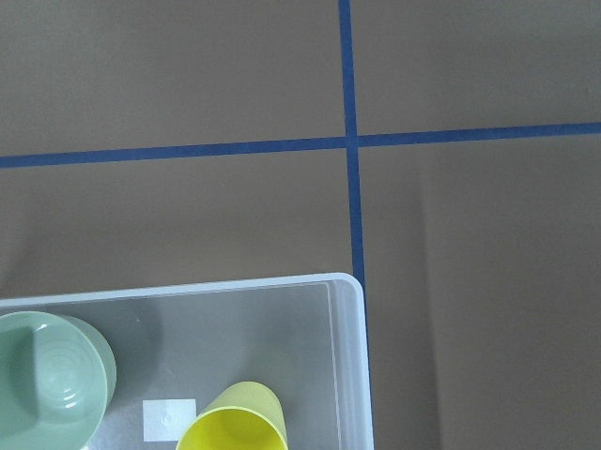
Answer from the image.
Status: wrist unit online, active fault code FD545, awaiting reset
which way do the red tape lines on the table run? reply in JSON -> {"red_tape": false, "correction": "the tape lines are blue, not red; one runs across the photo and one runs up and down"}
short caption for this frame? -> Yellow and pale green containers in a tray
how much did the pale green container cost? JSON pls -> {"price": null, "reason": "can't tell the price from a photo"}
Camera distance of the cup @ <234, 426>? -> Approx. 354 millimeters.
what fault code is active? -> The active fault code is FD545.
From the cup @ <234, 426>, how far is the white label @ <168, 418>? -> Approx. 60 millimeters.
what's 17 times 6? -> 17 times 6 is 102.
